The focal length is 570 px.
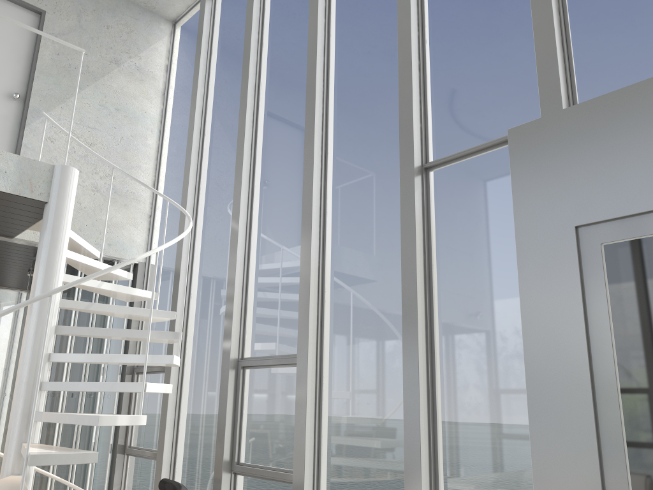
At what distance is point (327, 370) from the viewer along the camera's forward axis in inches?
148

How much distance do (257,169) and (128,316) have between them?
5.29 ft

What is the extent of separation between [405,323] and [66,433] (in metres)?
3.88

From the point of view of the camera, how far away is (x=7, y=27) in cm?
555

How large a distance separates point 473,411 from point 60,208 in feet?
10.6

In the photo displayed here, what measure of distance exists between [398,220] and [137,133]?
385 centimetres

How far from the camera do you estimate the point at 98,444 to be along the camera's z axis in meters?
5.61

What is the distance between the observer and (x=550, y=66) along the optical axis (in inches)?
113

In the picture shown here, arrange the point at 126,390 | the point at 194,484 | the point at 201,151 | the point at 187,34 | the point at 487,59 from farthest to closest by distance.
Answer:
the point at 187,34 > the point at 201,151 > the point at 194,484 > the point at 126,390 > the point at 487,59

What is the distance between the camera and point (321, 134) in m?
4.24

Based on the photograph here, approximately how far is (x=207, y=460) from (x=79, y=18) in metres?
4.70

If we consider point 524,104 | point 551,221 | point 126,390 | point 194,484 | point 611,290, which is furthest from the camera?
point 194,484

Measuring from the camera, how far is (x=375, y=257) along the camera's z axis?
3.64 m

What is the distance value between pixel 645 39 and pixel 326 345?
2502 mm

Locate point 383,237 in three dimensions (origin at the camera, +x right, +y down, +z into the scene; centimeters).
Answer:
(37, -5, 362)

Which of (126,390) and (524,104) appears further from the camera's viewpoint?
(126,390)

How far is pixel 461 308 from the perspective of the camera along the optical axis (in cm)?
309

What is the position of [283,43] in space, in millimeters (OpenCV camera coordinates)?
(-378, -1775, 4972)

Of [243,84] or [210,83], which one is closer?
[243,84]

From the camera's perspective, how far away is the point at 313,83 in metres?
4.32

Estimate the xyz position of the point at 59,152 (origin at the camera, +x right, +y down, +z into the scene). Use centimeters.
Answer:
(-265, -92, 561)

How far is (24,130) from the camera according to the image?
213 inches
